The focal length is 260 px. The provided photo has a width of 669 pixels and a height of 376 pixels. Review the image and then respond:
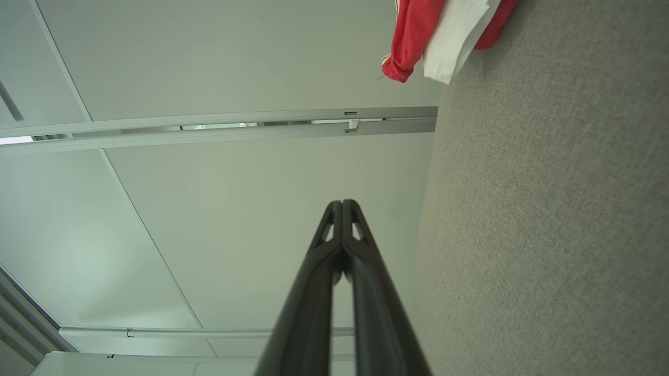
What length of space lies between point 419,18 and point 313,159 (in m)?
0.309

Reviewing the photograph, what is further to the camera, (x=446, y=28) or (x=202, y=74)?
(x=202, y=74)

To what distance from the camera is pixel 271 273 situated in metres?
0.609

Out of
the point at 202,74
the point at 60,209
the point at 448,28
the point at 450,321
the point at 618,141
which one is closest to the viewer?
the point at 618,141

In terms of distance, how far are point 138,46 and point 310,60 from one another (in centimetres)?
29.3

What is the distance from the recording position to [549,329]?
5.85 inches

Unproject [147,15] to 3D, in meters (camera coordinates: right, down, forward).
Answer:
(-0.315, -0.289, 0.421)

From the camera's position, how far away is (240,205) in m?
0.510

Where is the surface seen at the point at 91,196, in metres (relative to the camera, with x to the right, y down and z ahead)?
(-0.544, 0.023, 0.562)

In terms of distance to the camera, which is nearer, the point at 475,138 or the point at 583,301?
the point at 583,301

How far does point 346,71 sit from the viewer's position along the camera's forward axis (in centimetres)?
41.3

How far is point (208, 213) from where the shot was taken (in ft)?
1.706

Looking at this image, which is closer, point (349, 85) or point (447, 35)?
point (447, 35)

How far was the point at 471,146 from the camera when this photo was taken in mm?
219

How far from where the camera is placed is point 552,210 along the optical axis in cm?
14.2

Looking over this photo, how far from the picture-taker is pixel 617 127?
106 mm

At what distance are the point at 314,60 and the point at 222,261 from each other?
18.64 inches

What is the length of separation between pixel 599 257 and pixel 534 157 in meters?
0.062

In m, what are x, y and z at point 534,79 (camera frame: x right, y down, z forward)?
(0.118, -0.062, 0.147)

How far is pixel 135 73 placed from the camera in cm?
41.3

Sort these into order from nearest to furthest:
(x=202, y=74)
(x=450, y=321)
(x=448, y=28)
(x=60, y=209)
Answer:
(x=448, y=28)
(x=450, y=321)
(x=202, y=74)
(x=60, y=209)

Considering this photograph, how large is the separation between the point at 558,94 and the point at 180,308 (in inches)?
33.88

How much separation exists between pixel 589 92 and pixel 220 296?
781mm
